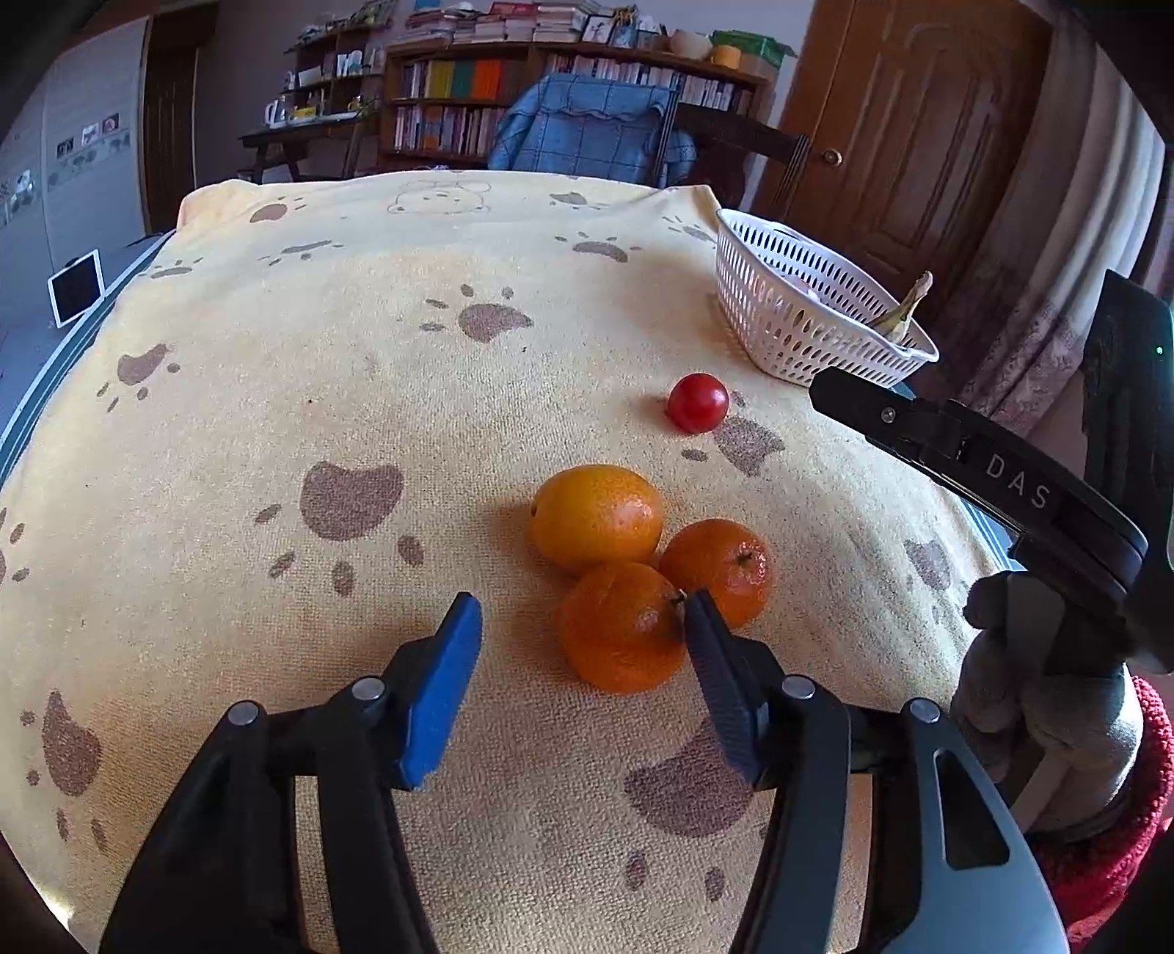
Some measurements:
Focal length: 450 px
Query: Starting from the middle of the photo, should the arm slide left or right to touch the yellow paw-print cloth seen at (367, 353)?
Result: Left.
Query: Where should a robot be, right or left of the yellow paw-print cloth seen at (367, 353), to push it away from the side edge of the picture it's nearest?
Result: Left.
